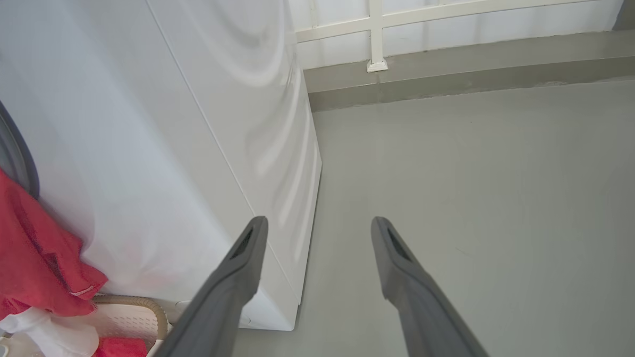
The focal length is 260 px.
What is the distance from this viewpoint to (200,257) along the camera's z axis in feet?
0.85

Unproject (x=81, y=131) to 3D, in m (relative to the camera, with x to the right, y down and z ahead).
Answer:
(-0.156, -0.031, 0.164)

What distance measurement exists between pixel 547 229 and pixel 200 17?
0.62m

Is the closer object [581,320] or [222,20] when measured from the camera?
[222,20]

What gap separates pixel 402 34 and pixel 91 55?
1099 mm

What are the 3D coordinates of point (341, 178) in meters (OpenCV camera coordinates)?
(0.066, 0.002, 0.688)

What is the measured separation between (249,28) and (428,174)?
20.23 inches

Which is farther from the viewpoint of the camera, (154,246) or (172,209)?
(154,246)

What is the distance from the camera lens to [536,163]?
23.37 inches

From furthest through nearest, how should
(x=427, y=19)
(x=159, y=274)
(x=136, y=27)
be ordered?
(x=427, y=19) → (x=159, y=274) → (x=136, y=27)

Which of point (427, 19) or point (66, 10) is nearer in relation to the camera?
point (66, 10)

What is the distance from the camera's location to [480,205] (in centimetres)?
53.7

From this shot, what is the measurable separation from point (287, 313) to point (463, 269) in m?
0.31

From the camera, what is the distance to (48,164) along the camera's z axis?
0.22 meters

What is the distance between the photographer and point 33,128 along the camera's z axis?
0.19m

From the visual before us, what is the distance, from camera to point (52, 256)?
273 mm

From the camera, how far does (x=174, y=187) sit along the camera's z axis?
19.2 centimetres

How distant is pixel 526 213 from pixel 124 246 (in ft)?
2.14

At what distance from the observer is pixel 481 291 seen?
0.41 m

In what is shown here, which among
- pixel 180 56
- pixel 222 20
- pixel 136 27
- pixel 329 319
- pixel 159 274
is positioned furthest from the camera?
pixel 329 319

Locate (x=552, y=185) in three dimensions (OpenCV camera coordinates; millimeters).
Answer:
(493, 14, 538)

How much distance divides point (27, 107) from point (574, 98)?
1.14 m

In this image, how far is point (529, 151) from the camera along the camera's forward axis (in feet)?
2.05
